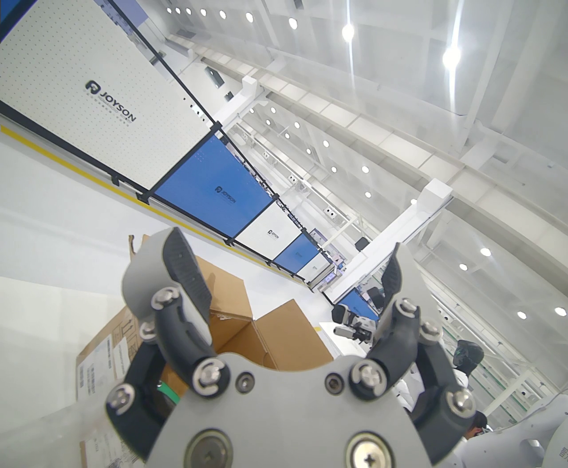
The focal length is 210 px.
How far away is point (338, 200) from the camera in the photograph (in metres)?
8.209

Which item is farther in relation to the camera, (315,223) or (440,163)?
(315,223)

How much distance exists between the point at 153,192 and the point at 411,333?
2663 millimetres

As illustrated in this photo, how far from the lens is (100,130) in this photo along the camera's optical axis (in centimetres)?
164.9

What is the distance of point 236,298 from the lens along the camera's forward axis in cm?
53.2

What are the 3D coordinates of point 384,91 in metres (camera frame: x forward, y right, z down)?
(5.110, 2.331, -3.546)

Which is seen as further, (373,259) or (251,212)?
(373,259)

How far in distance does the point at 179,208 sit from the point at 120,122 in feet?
3.470

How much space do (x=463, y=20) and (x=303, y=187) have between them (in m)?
5.902

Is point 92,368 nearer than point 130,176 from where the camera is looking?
Yes

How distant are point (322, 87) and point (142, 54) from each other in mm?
6165

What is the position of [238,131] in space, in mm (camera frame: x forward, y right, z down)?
(8379, -2051, -4103)

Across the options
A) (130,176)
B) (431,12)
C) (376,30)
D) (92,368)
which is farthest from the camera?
(376,30)

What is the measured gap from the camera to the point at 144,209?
208.4 centimetres

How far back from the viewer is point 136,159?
6.358 feet

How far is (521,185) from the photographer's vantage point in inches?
164.11

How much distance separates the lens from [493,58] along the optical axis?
316.5 cm

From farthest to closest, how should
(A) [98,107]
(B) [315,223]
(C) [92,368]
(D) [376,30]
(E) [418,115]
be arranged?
(B) [315,223] > (E) [418,115] > (D) [376,30] > (A) [98,107] > (C) [92,368]

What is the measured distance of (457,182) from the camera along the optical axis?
4.853m

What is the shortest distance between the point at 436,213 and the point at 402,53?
12.303 ft

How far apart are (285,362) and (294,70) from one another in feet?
27.077

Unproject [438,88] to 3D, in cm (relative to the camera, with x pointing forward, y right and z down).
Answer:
(423.3, 311.4, -307.5)

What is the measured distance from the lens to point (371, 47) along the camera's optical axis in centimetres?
455.7
